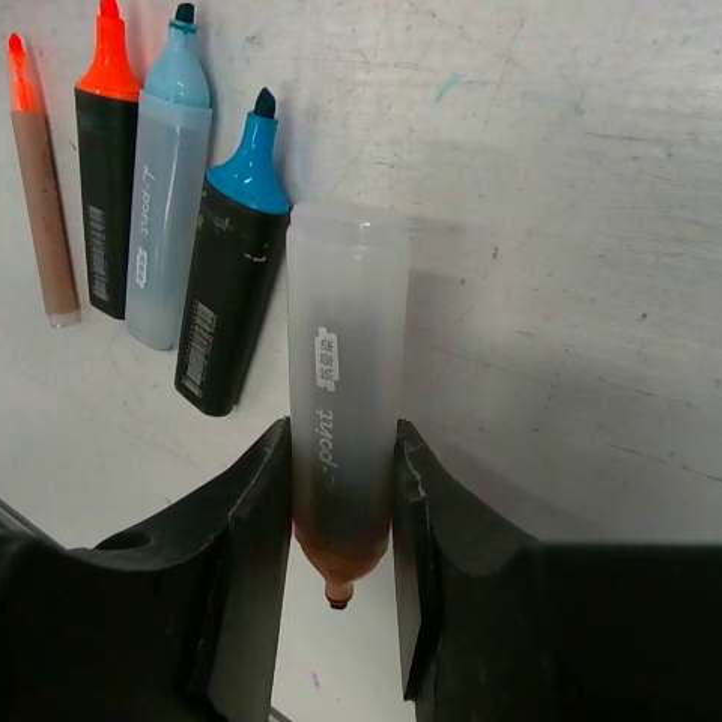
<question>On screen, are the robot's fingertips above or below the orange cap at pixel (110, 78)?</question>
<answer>Below</answer>
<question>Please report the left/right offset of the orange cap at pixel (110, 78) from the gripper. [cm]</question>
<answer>Left 7.2 cm</answer>
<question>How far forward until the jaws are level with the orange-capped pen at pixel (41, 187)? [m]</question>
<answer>~0.110 m</answer>
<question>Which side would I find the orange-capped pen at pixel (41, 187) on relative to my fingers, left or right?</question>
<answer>Left</answer>
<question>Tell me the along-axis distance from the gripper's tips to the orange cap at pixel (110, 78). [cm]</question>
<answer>~9.5 cm</answer>
